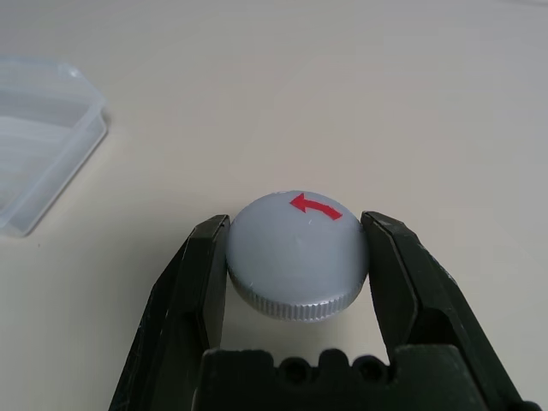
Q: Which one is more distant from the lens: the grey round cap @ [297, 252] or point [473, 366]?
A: Probably the grey round cap @ [297, 252].
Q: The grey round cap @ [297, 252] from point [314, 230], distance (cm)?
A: roughly 1.0 centimeters
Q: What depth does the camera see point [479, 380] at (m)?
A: The depth is 0.061 meters.
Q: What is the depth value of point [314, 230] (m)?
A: Around 0.112 meters.
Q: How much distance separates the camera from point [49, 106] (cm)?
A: 24.6 centimeters or so.
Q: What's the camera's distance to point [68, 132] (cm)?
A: It's 23.6 centimeters away.
